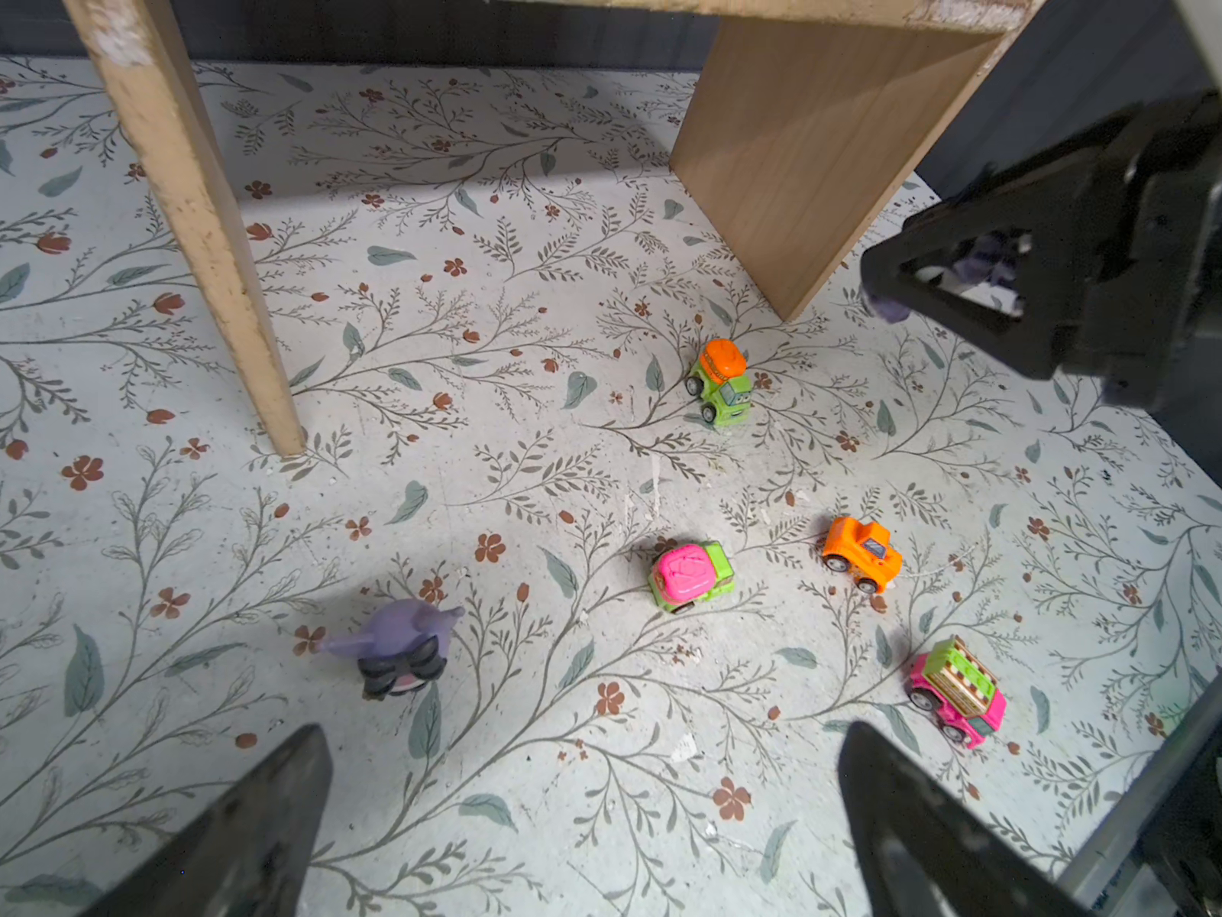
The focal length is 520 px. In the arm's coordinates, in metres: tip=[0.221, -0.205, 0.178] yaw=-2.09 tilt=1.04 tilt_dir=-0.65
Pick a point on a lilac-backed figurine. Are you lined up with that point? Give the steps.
Lilac-backed figurine: pixel (402, 644)
Where the gripper would land, going straight down: (494, 787)
Offset right in the image ≈ -0.045 m
Offset up in the image ≈ 0.044 m
Image right, in the arm's axes = (cos(yaw), sin(yaw)) = (cos(-2.09), sin(-2.09)) = (-0.496, -0.868)
Image up, in the arm's axes = (-sin(yaw), cos(yaw)) = (0.868, -0.496)
Move = offset right × image right + offset up × image up = -0.045 × (-0.496, -0.868) + 0.044 × (0.868, -0.496) = (0.061, 0.017) m
Target = tip + move = (0.221, -0.205) + (0.061, 0.017) = (0.282, -0.188) m
Distance to move = √(0.061² + 0.017²) = 0.063 m
Lined up (within 0.02 m)? 0.063 ≥ 0.02, so no
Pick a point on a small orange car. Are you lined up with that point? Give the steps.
Small orange car: pixel (855, 549)
Where the gripper would land, going straight down: (494, 787)
Offset right in the image ≈ 0.208 m
Offset up in the image ≈ 0.118 m
Image right, in the arm's axes = (cos(yaw), sin(yaw)) = (cos(-2.09), sin(-2.09)) = (-0.496, -0.868)
Image up, in the arm's axes = (-sin(yaw), cos(yaw)) = (0.868, -0.496)
Move = offset right × image right + offset up × image up = 0.208 × (-0.496, -0.868) + 0.118 × (0.868, -0.496) = (-0.001, -0.239) m
Target = tip + move = (0.221, -0.205) + (-0.001, -0.239) = (0.220, -0.444) m
Distance to move = √((-0.001)² + (-0.239)²) = 0.239 m
Lined up (within 0.02 m)? 0.239 ≥ 0.02, so no
